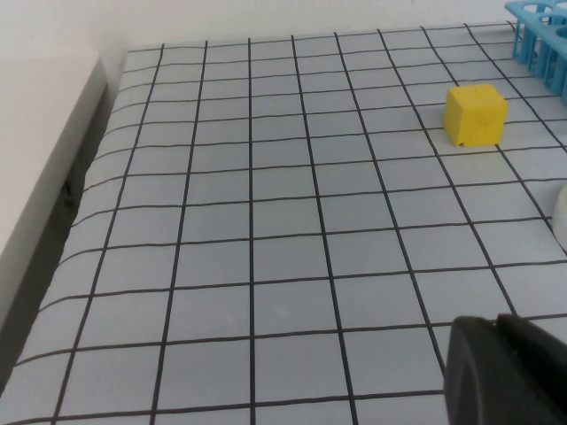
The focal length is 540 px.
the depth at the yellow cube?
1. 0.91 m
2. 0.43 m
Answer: 2.
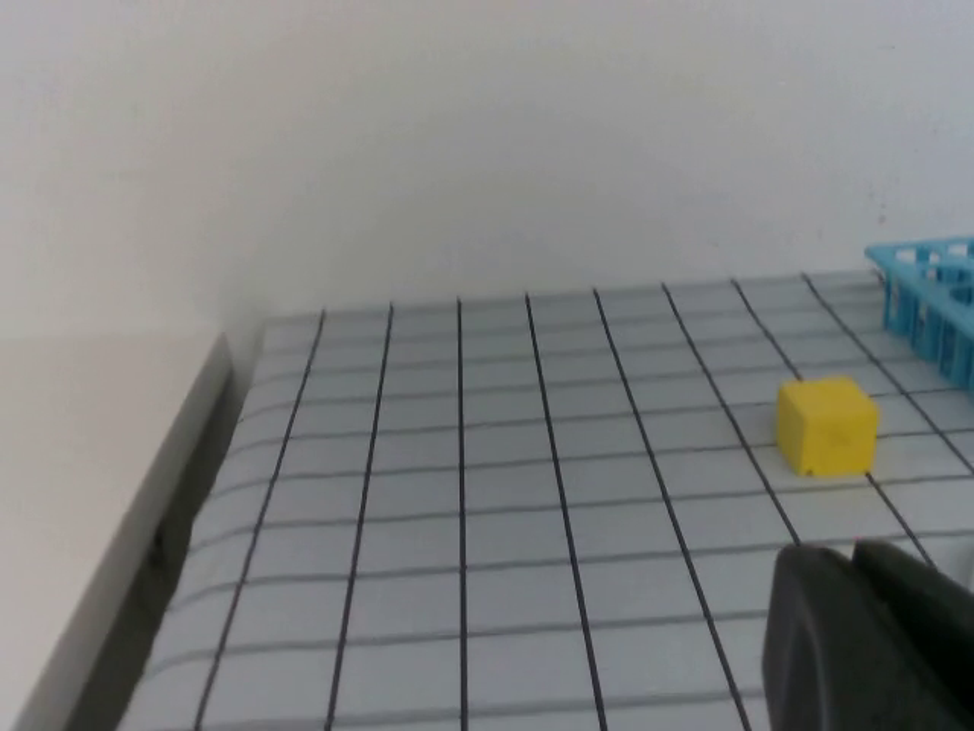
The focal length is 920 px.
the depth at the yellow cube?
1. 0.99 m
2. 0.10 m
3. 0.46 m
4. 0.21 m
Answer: 3.
